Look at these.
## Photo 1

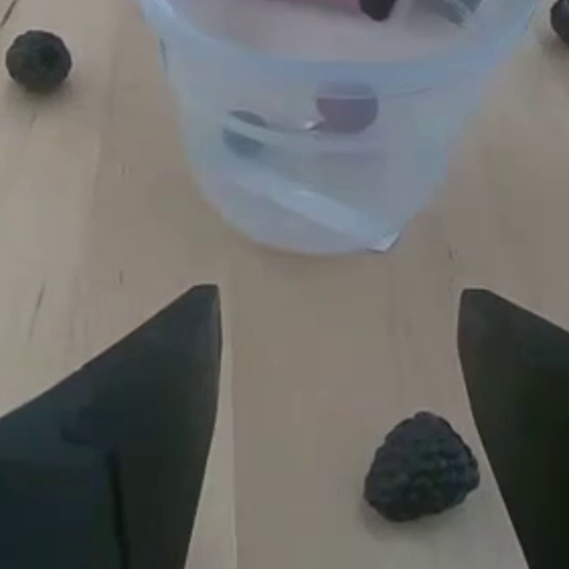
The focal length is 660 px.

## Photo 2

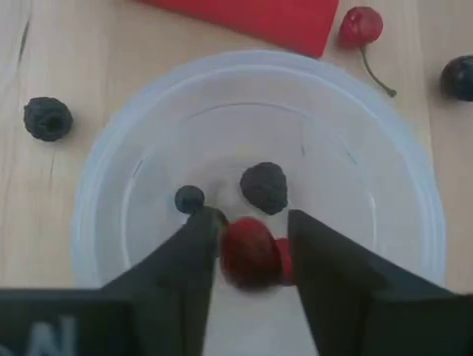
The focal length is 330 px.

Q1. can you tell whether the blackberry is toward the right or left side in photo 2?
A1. left

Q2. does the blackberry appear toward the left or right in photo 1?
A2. right

